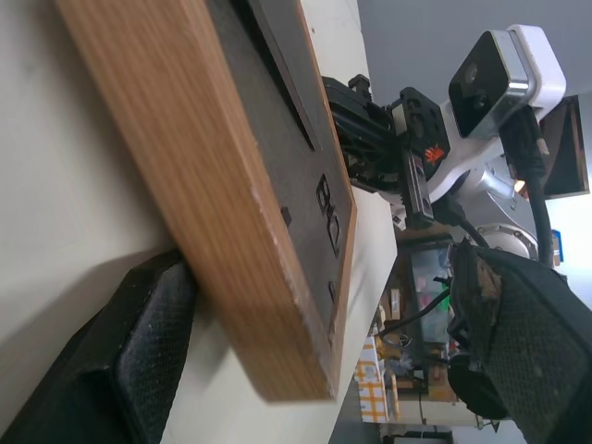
How much distance separates the camera from pixel x=243, y=164? Write numbers in words.
Answer: Seven centimetres
Check whether the distance from the camera to pixel x=410, y=92 is below 10 centimetres. True or false?
Answer: False
Which would the camera see as farther away: pixel x=464, y=271 or pixel x=521, y=367?
Answer: Pixel x=464, y=271
Which has the larger distance to the camera, pixel x=306, y=379 or pixel x=515, y=73?
Answer: Pixel x=515, y=73
distance pixel x=306, y=379 and pixel x=243, y=164
Write numbers in words.
Answer: Six centimetres
